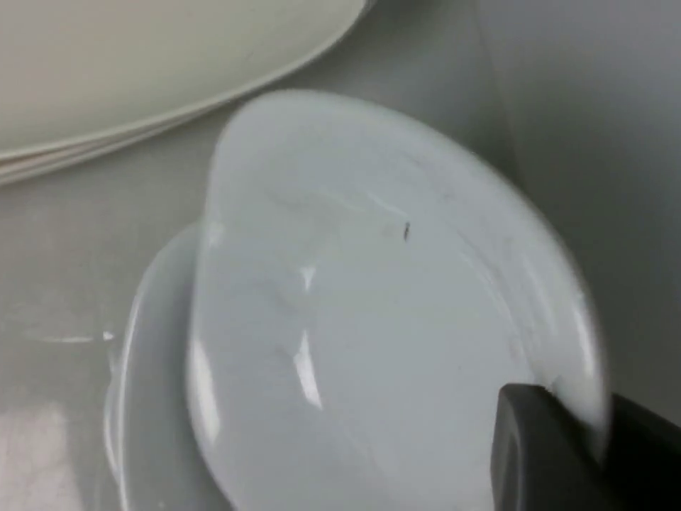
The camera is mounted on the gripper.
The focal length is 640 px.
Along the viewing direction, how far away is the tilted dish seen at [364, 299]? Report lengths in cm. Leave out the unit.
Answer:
17.2
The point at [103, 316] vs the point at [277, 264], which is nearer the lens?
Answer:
point at [277, 264]
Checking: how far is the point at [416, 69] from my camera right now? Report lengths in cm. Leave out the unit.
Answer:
26.6
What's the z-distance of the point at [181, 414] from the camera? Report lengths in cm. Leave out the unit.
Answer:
20.7
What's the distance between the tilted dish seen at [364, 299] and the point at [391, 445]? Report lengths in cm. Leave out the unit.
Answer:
4.4
